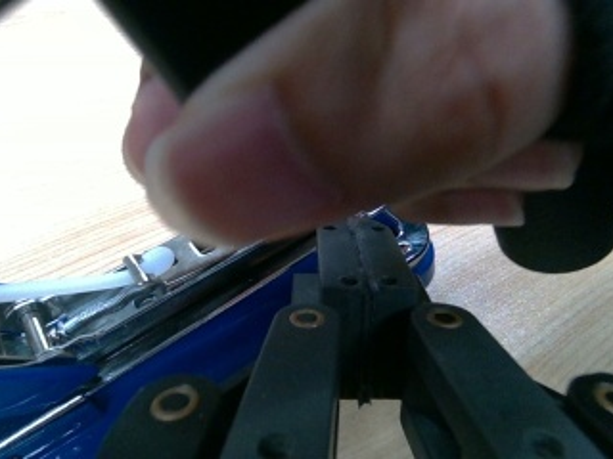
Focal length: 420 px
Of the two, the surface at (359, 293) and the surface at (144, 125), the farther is the surface at (359, 293).
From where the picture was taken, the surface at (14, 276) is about 13.0 cm away.
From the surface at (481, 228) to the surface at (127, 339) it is 12.7 cm.
